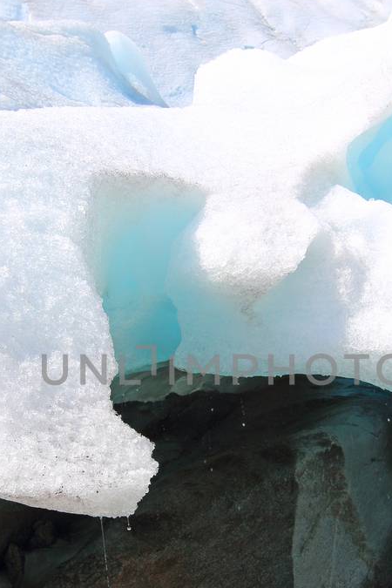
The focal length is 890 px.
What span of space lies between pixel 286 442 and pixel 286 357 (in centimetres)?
133

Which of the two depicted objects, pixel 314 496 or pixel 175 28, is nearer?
pixel 314 496

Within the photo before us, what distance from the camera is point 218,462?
4.30m

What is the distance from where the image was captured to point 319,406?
476cm

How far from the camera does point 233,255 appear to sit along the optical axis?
2.91 m

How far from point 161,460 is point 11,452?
235 cm

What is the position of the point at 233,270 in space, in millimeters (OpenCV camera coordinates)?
(121, -73, 2905)

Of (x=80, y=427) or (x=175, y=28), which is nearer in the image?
(x=80, y=427)

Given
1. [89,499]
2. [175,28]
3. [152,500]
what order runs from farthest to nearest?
1. [175,28]
2. [152,500]
3. [89,499]

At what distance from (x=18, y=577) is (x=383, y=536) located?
1.84 m

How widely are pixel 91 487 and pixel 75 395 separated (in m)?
0.27

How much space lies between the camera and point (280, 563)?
4.14 m

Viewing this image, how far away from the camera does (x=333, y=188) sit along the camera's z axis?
11.2 ft

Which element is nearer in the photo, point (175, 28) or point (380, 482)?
point (380, 482)

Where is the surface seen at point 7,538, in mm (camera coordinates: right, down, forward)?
(-865, 1125, 4074)

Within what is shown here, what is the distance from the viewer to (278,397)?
4.90 m

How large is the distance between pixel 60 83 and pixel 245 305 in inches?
152

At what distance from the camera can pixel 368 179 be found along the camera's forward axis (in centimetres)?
405

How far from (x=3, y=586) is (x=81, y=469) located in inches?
85.1

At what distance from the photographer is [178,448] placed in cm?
455

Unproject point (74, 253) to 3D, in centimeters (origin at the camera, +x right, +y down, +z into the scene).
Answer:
(-36, -12, 270)

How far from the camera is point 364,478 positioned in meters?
4.42

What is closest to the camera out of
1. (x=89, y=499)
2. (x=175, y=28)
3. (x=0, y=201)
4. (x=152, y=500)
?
(x=89, y=499)
